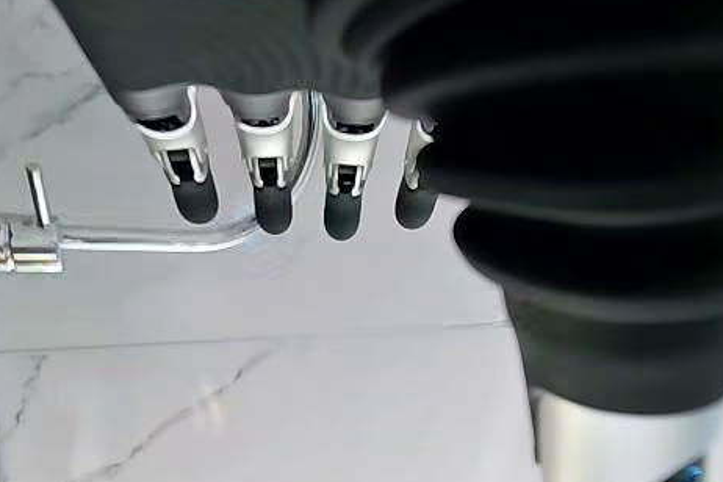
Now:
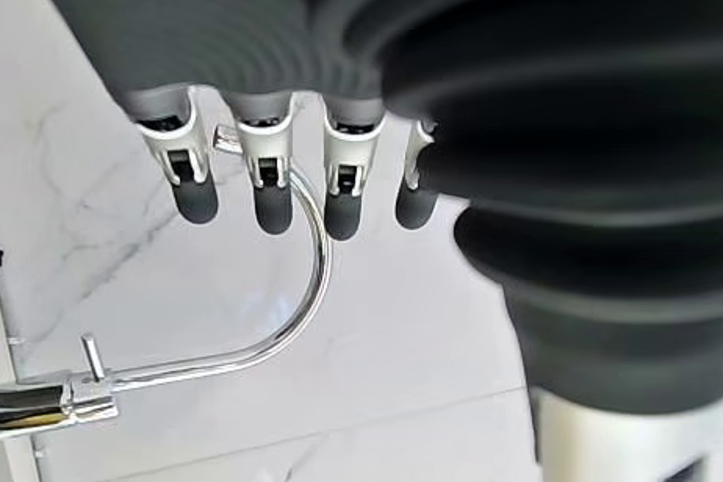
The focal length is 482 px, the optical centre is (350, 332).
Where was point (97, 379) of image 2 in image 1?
[41, 224]
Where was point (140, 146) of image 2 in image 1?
out of view
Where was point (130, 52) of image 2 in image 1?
on the gripper
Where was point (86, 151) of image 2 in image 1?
out of view
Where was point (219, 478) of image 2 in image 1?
[166, 364]
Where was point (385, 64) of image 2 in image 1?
on the gripper
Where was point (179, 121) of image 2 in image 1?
on the gripper
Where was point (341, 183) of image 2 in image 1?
on the gripper
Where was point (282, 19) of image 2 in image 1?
on the gripper
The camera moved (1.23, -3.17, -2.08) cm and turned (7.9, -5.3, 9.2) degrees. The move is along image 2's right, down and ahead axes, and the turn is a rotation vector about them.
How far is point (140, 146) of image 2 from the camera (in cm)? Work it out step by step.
Same point in image 1: out of view, so can't triangulate
Depth by eye ≈ 49.4 cm
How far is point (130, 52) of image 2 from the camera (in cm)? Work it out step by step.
Same point in image 1: it moves with the camera, so can't triangulate
Depth by eye ≈ 7.9 cm
